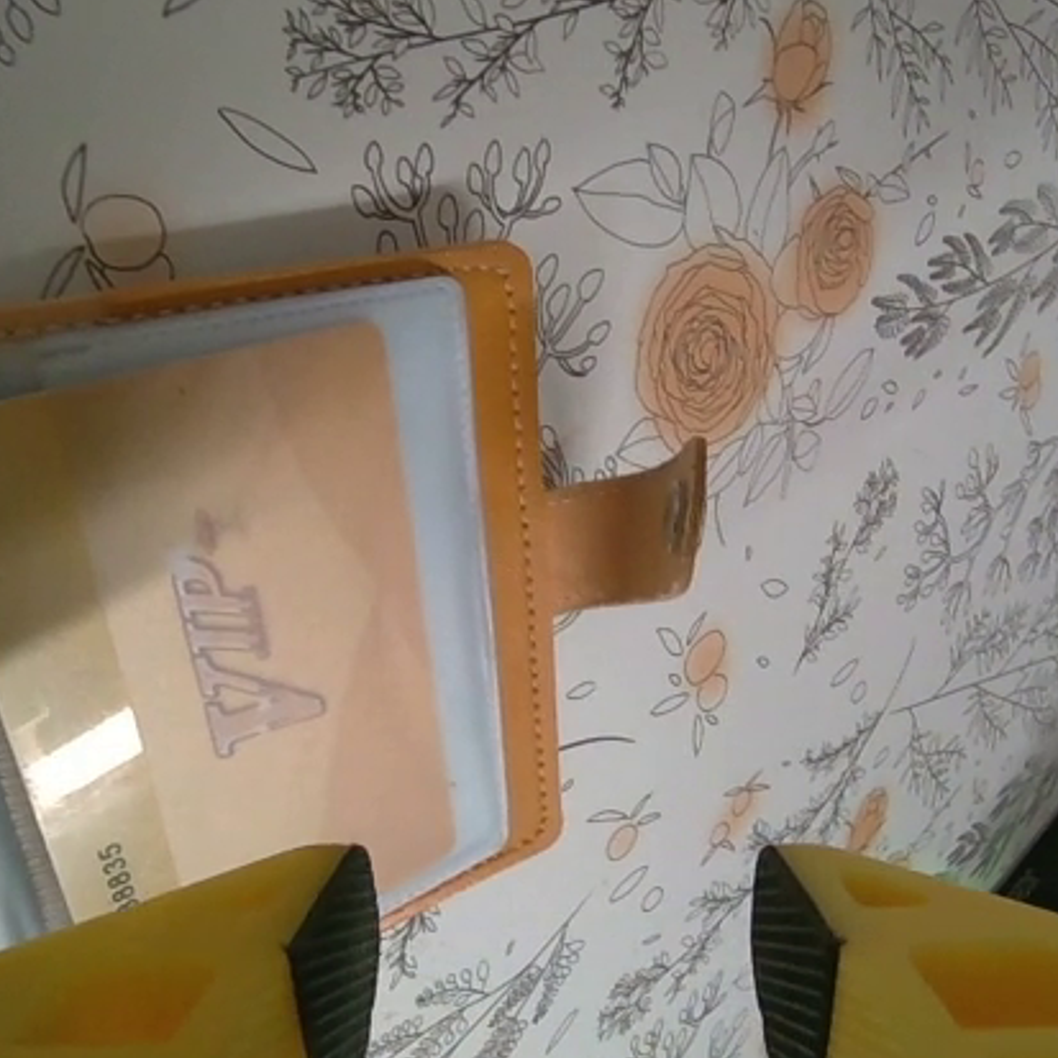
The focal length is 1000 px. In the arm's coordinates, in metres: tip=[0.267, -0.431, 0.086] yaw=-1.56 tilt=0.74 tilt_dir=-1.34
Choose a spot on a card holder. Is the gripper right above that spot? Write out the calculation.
Card holder: at (426, 331)
Going straight down, the gripper lands at: (289, 693)
Offset right in the image ≈ 0.023 m
Offset up in the image ≈ 0.046 m
Image right, in the arm's axes = (cos(yaw), sin(yaw)) = (cos(-1.56), sin(-1.56)) = (0.011, -1.000)
Image up, in the arm's axes = (-sin(yaw), cos(yaw)) = (1.000, 0.011)
Move = offset right · image right + offset up · image up = 0.023 · (0.011, -1.000) + 0.046 · (1.000, 0.011) = (0.046, -0.022) m
Goal = tip + move = (0.267, -0.431) + (0.046, -0.022) = (0.313, -0.453) m
Distance to move = √(0.046² + (-0.022)²) = 0.051 m
Lined up (within 0.02 m)? 0.051 ≥ 0.02, so no
